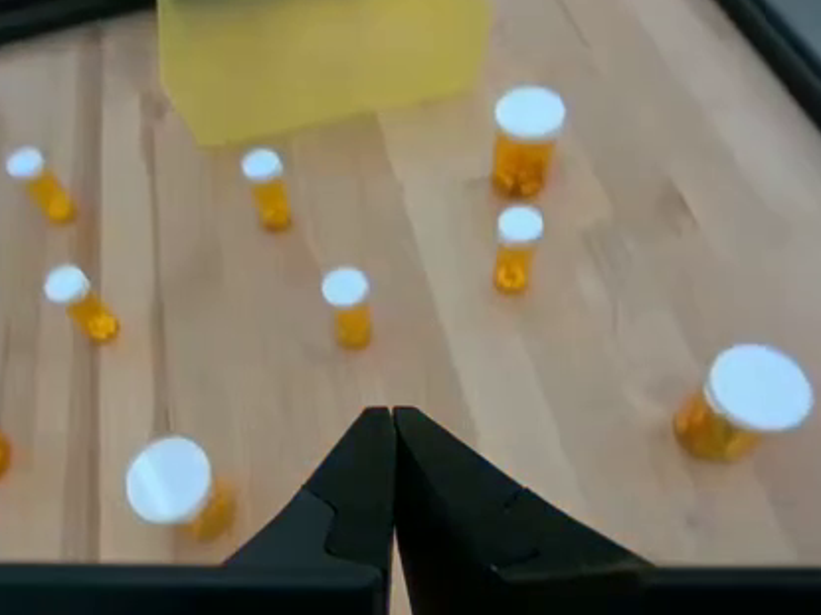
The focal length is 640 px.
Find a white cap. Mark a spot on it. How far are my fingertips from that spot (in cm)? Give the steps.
Where the fingertips would meet: pixel (388, 428), depth ≈ 10.9 cm
White cap: pixel (171, 469), depth ≈ 32.9 cm
Ahead = object depth - fingertip depth = 32.9 - 10.9 = 22.0 cm
Right of the fingertips ≈ -9.0 cm
Down from the fingertips ≈ 5.9 cm
Straight-line distance = sqrt(ahead^2 + right^2 + down^2) = sqrt(22.0^2 + (-9.0)^2 + 5.9^2) = 24.5 cm
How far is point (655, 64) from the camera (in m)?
0.508
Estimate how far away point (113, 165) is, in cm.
53.8
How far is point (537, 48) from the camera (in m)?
0.537
